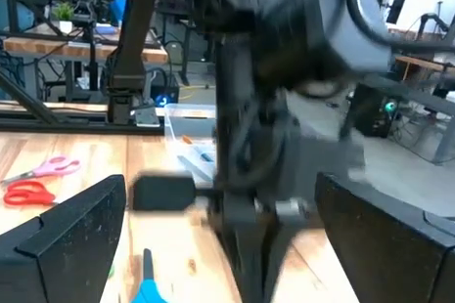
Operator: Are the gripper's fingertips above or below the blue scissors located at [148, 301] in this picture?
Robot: above
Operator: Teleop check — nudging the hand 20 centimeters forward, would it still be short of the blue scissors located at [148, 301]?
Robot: no
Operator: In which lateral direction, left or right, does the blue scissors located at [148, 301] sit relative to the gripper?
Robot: left
